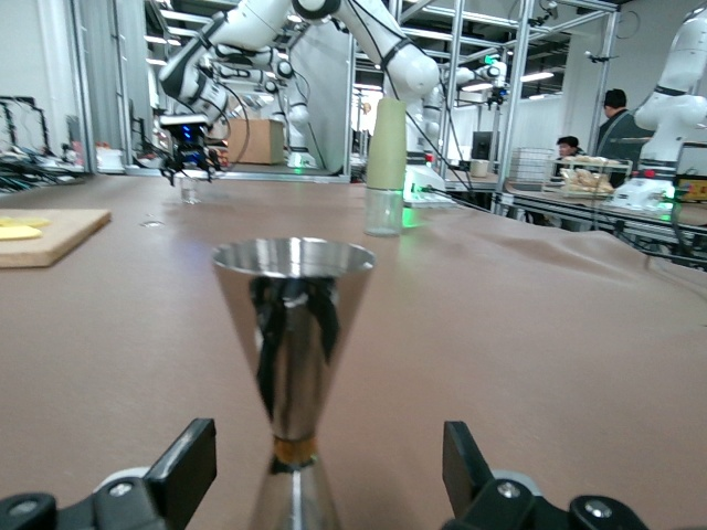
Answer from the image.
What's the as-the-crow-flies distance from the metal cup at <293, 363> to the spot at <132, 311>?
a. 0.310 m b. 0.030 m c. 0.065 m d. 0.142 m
a. 0.310 m
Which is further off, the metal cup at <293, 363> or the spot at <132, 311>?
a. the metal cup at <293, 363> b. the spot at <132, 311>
b. the spot at <132, 311>
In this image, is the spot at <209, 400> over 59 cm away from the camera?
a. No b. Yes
a. No
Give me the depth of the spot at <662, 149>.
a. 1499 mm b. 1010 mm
a. 1499 mm
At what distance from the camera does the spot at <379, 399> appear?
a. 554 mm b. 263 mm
b. 263 mm
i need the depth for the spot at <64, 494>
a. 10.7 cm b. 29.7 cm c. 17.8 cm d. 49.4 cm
c. 17.8 cm
